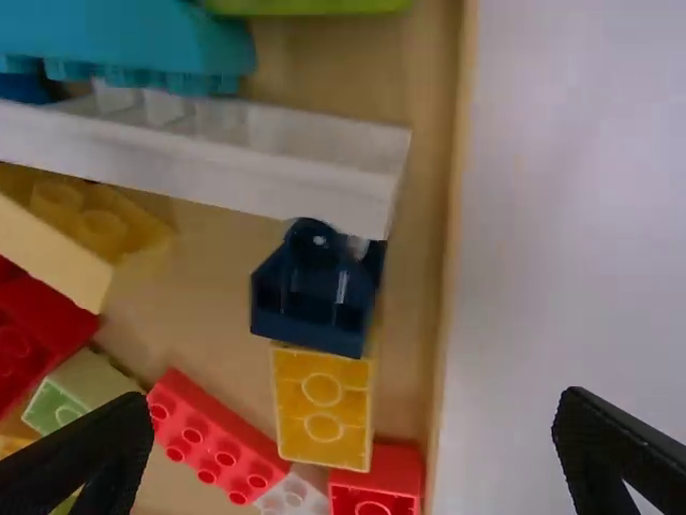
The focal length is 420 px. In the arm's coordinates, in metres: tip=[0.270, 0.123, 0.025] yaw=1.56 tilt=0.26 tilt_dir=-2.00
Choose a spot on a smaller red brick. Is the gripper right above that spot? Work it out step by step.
Smaller red brick: pixel (376, 482)
Going straight down, the gripper lands at: (379, 340)
Error right in the picture ≈ -0.001 m
Error up in the picture ≈ -0.060 m
Picture right, in the arm's axes = (cos(yaw), sin(yaw)) = (cos(1.56), sin(1.56)) = (0.011, 1.000)
Picture up, in the arm's axes = (-sin(yaw), cos(yaw)) = (-1.000, 0.011)
Move = error right × picture right + error up × picture up = -0.001 × (0.011, 1.000) + (-0.060) × (-1.000, 0.011) = (0.060, -0.002) m
Goal = tip + move = (0.270, 0.123) + (0.060, -0.002) = (0.330, 0.121) m
Distance to move = √(0.060² + (-0.002)²) = 0.060 m
Lined up (within 0.02 m)? 0.060 ≥ 0.02, so no
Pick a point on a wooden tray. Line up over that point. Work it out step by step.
Wooden tray: pixel (445, 312)
Going straight down, the gripper lands at: (379, 340)
Error right in the picture ≈ 0.018 m
Error up in the picture ≈ 0.002 m
Picture right, in the arm's axes = (cos(yaw), sin(yaw)) = (cos(1.56), sin(1.56)) = (0.011, 1.000)
Picture up, in the arm's axes = (-sin(yaw), cos(yaw)) = (-1.000, 0.011)
Move = error right × picture right + error up × picture up = 0.018 × (0.011, 1.000) + 0.002 × (-1.000, 0.011) = (-0.002, 0.018) m
Goal = tip + move = (0.270, 0.123) + (-0.002, 0.018) = (0.268, 0.141) m
Distance to move = √((-0.002)² + 0.018²) = 0.018 m
Lined up to begin with (within 0.02 m)? 0.018 < 0.02, so yes
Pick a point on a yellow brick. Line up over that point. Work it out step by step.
Yellow brick: pixel (323, 413)
Going straight down, the gripper lands at: (379, 340)
Error right in the picture ≈ -0.019 m
Error up in the picture ≈ -0.028 m
Picture right, in the arm's axes = (cos(yaw), sin(yaw)) = (cos(1.56), sin(1.56)) = (0.011, 1.000)
Picture up, in the arm's axes = (-sin(yaw), cos(yaw)) = (-1.000, 0.011)
Move = error right × picture right + error up × picture up = -0.019 × (0.011, 1.000) + (-0.028) × (-1.000, 0.011) = (0.028, -0.019) m
Goal = tip + move = (0.270, 0.123) + (0.028, -0.019) = (0.298, 0.104) m
Distance to move = √(0.028² + (-0.019)²) = 0.034 m
Lined up to begin with (within 0.02 m)? 0.034 ≥ 0.02, so no
